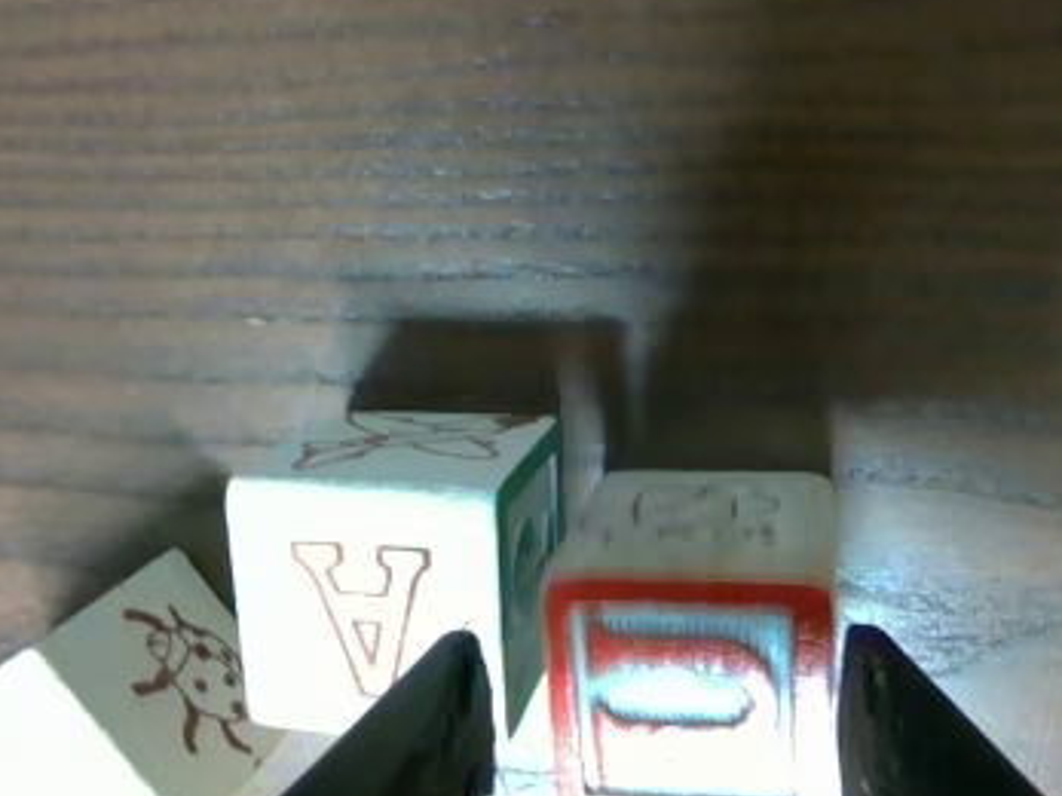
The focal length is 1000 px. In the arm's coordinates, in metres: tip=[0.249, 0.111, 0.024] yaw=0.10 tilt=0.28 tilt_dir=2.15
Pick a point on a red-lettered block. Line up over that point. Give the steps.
Red-lettered block: pixel (690, 601)
Going straight down, the gripper lands at: (654, 688)
Offset right in the image ≈ 0.004 m
Offset up in the image ≈ 0.010 m
Image right, in the arm's axes = (cos(yaw), sin(yaw)) = (cos(0.10), sin(0.10)) = (0.995, 0.100)
Image up, in the arm's axes = (-sin(yaw), cos(yaw)) = (-0.100, 0.995)
Move = offset right × image right + offset up × image up = 0.004 × (0.995, 0.100) + 0.010 × (-0.100, 0.995) = (0.003, 0.010) m
New position = tip + move = (0.249, 0.111) + (0.003, 0.010) = (0.252, 0.121) m
Distance to move = √(0.003² + 0.010²) = 0.010 m
Lined up before the move (within 0.02 m)? 0.010 < 0.02, so yes
